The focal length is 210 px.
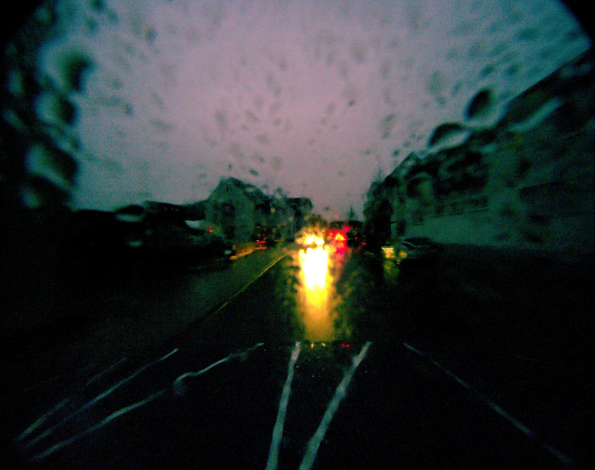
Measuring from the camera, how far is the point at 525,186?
9.09 meters

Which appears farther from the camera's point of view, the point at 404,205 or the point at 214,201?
the point at 214,201

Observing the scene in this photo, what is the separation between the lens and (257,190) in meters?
48.3

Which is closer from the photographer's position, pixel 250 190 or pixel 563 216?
pixel 563 216

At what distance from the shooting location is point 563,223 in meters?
7.75

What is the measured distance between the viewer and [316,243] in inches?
1129

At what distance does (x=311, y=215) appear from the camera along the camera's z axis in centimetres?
6560

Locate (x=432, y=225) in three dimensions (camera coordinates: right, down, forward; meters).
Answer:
(10.34, -0.87, 16.18)

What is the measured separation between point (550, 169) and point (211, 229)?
26775 millimetres

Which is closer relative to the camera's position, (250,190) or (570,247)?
(570,247)

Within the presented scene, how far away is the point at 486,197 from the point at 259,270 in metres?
12.6

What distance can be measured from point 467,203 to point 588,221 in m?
5.59

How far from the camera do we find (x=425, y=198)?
54.6 ft

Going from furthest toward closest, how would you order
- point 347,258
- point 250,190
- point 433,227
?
point 250,190 → point 433,227 → point 347,258

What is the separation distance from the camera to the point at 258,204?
1507 inches

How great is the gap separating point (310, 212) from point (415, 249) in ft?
180

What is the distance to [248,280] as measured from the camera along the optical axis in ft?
26.3

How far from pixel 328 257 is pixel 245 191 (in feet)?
92.2

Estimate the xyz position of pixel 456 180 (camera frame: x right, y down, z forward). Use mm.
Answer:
(9956, -3540, 13155)

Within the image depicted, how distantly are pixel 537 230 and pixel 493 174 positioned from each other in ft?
11.8

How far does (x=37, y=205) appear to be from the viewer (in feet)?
8.83

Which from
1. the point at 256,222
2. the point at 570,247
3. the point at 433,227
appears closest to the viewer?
the point at 570,247

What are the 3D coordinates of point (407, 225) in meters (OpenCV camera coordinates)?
(10.62, -1.16, 20.46)
